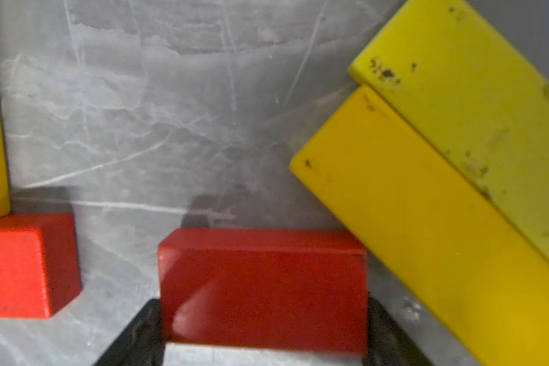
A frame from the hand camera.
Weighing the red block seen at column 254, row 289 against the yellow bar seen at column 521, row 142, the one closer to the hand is the red block.
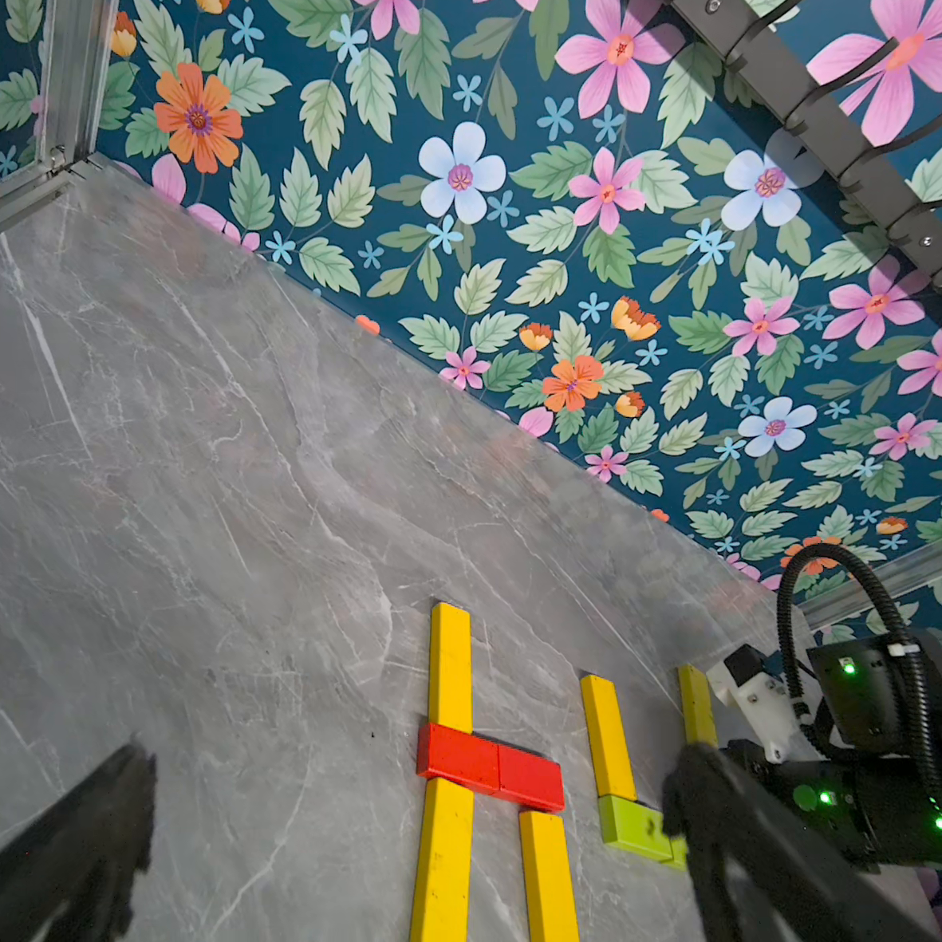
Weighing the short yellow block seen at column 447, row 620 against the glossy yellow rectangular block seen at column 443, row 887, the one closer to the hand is the glossy yellow rectangular block.
